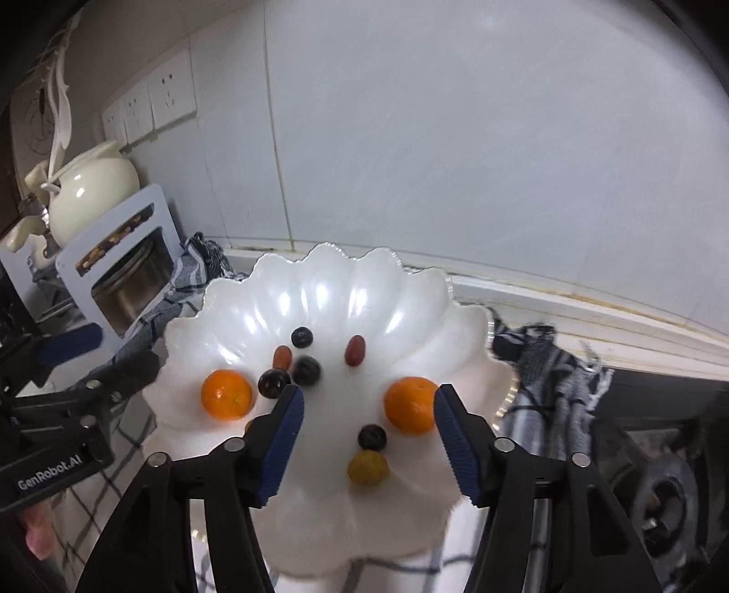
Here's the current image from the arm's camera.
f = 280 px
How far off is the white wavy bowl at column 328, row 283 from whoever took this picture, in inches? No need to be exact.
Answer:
11 inches
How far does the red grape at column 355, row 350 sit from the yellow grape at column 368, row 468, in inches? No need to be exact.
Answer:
4 inches
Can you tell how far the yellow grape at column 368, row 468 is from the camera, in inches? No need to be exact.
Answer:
7 inches
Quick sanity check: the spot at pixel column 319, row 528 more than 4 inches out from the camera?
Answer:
yes
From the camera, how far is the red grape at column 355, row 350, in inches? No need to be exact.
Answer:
10 inches
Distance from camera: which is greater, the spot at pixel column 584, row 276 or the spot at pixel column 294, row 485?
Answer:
the spot at pixel column 584, row 276
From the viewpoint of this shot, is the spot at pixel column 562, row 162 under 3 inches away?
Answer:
no
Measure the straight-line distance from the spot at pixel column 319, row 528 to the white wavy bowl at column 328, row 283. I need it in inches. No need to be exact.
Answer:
9 inches
